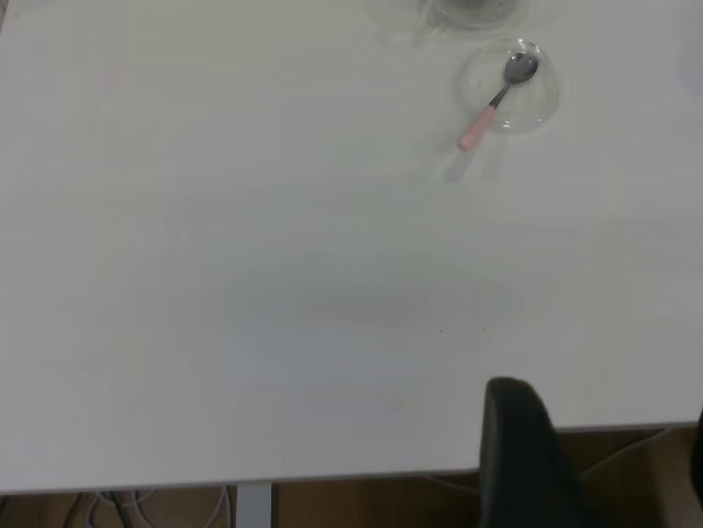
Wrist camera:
In this image, the depth of the point at <386, 509> is roughly 116 centimeters.
The estimated distance from the point at <154, 202> to the point at <283, 331> is 15 centimeters.
The range from the camera to the point at <154, 202> is 54 centimeters.
